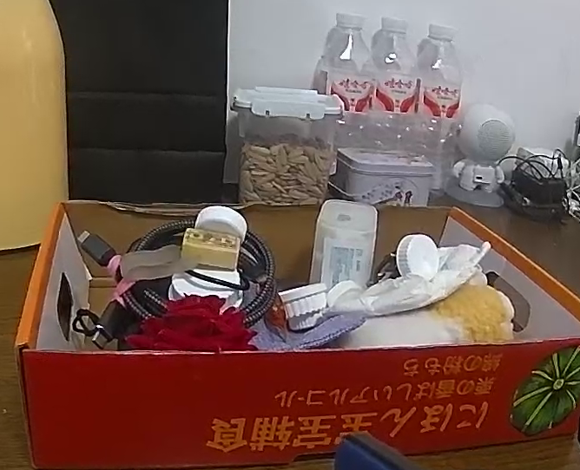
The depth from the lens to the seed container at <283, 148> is 0.691 m.
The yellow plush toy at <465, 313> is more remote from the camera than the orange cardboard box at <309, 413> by 0.057 m.
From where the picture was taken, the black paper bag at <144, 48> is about 0.645 m away.
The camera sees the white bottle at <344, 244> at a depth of 0.425 m.
